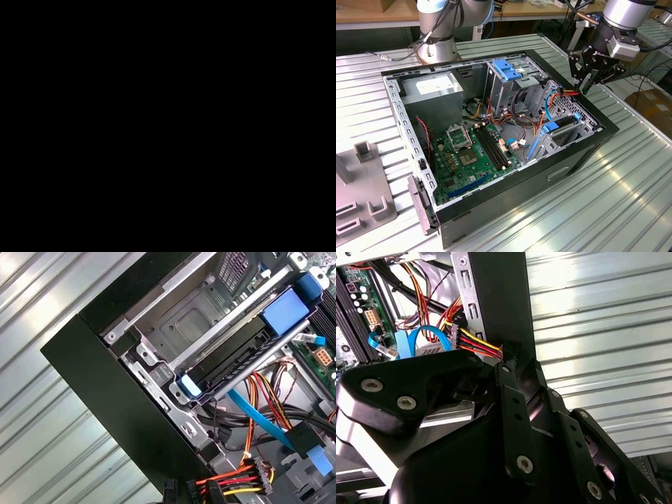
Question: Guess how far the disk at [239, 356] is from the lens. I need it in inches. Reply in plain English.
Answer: Maybe 7.2 inches.

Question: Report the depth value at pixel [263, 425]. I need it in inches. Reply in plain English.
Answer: 8.4 inches or so.

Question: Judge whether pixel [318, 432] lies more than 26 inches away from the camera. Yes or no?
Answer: No.

